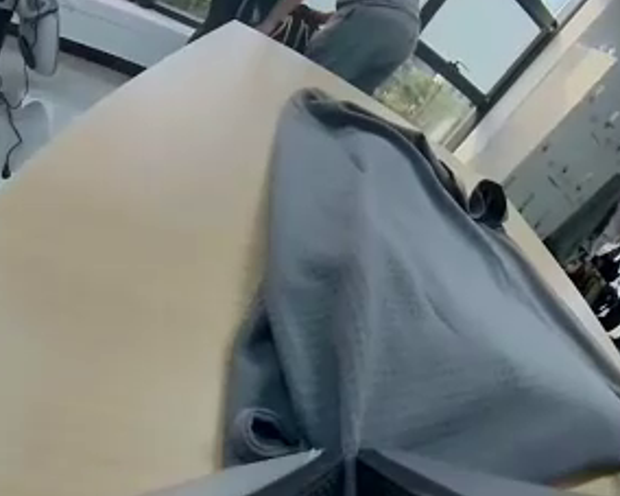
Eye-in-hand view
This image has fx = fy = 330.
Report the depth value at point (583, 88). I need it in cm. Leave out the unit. 161.6
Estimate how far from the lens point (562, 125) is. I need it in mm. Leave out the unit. 1752
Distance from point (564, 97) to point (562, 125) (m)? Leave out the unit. 0.207
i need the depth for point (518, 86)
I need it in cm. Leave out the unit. 216.6
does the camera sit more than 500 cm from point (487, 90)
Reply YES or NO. NO.
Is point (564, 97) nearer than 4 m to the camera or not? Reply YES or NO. YES.
